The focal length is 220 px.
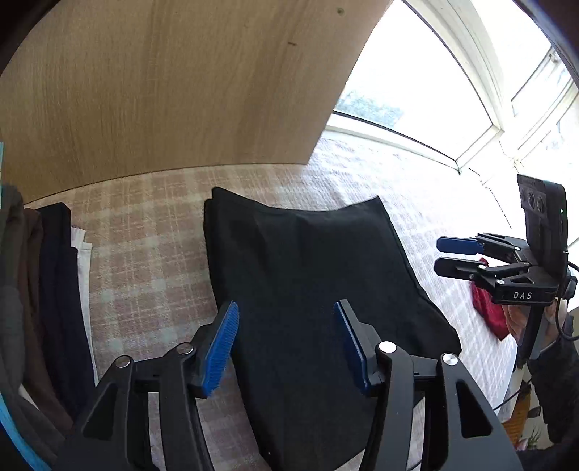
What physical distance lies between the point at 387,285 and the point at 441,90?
0.561 meters

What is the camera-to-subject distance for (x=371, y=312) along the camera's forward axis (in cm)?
21.8

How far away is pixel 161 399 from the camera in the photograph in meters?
0.048

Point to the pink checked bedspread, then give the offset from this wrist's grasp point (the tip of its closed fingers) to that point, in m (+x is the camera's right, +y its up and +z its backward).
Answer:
(152, 261), offset (-0.115, 0.021, -0.037)

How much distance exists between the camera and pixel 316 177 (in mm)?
288

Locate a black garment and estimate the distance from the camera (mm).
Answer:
(311,290), 203 mm

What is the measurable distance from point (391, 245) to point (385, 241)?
0.035 ft

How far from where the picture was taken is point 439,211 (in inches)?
16.29

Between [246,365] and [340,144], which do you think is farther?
[340,144]

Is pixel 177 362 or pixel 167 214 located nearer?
pixel 177 362

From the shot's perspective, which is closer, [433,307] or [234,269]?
[234,269]

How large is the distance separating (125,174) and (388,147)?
1.715ft

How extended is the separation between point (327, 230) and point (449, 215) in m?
0.414

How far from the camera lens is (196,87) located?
158mm

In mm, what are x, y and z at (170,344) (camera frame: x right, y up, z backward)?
(-90, -76, -145)

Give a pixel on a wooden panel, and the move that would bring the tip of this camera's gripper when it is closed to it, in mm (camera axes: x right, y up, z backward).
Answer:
(163, 91), offset (-112, 176, -14)

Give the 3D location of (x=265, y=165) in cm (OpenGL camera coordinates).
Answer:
(-2.6, 9.9, -26.6)

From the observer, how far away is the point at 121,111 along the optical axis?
0.137 m

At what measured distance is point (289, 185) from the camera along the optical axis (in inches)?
10.33

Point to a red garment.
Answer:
(489,312)

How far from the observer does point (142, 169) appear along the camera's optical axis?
0.197 meters
